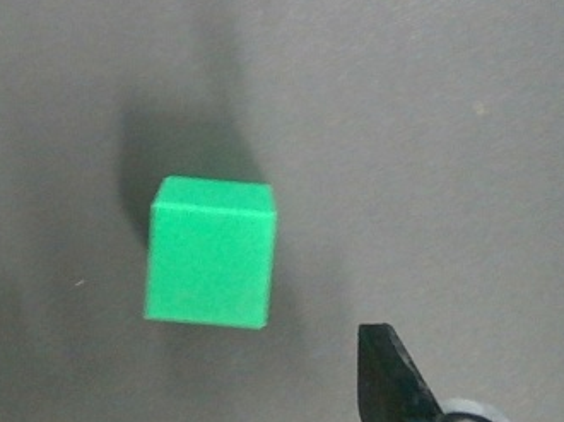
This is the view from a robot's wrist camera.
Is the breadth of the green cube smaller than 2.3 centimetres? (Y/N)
N

